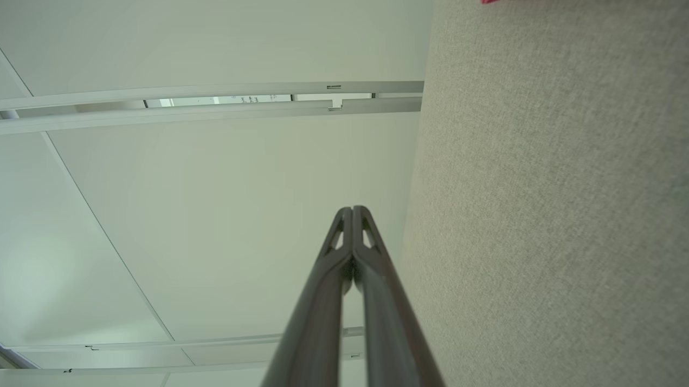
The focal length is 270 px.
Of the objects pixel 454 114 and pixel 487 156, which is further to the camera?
pixel 454 114

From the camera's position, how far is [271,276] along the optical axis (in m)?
1.004

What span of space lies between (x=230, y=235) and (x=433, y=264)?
742 millimetres

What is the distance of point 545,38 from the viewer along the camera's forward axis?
0.491 feet

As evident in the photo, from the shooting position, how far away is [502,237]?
0.652 feet

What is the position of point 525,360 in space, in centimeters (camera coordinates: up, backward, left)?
(-11.6, -18.1, -12.5)

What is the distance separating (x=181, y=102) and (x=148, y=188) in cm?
30.1

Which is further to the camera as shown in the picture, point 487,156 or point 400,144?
point 400,144

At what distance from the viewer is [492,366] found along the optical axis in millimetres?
220

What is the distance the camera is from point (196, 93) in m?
0.654

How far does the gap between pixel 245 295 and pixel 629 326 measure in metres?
1.131

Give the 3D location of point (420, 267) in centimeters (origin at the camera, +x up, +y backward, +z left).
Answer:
(-10.8, -39.4, -11.2)

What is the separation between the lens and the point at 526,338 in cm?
17.9

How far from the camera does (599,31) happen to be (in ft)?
0.388

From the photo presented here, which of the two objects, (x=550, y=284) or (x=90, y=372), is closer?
(x=550, y=284)

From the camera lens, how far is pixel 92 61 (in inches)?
23.77

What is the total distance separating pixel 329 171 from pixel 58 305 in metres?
1.286

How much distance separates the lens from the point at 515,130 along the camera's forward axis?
0.180 m

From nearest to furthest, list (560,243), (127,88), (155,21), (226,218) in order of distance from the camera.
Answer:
(560,243) → (155,21) → (127,88) → (226,218)

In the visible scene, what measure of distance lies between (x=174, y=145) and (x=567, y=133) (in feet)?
2.706

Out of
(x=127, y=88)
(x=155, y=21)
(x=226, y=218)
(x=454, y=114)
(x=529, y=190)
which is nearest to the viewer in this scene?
(x=529, y=190)

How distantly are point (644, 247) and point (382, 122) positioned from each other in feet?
2.132

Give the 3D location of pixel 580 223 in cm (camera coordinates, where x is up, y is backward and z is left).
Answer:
(-1.6, -13.7, -12.3)
